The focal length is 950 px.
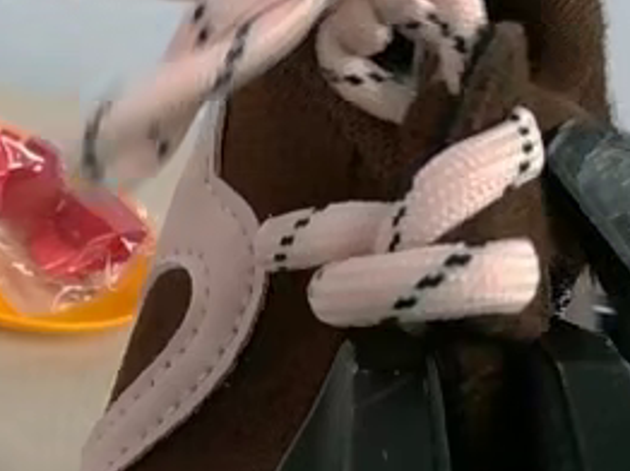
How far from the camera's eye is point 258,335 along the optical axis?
10.2 cm

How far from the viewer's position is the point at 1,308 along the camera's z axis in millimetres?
462

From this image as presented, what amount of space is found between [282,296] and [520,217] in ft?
0.097

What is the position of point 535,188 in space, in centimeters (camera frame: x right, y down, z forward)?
(2.0, -0.4, 8.6)

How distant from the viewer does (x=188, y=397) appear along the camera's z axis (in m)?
0.104

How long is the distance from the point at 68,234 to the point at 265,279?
1.390 ft

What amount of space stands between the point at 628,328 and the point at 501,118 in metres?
0.023

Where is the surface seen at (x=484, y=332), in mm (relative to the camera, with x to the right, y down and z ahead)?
(15, 8, 81)

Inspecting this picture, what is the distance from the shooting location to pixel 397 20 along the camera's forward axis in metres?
0.093

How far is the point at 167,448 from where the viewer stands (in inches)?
4.13

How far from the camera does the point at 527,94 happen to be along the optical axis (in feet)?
0.305

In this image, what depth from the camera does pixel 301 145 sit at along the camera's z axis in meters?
0.108

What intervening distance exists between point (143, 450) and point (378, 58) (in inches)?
1.97

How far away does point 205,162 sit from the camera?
0.120m

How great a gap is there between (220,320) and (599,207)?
43mm

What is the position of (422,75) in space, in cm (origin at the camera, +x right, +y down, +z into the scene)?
(1.1, -1.6, 9.5)

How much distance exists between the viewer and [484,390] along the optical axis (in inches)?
3.16
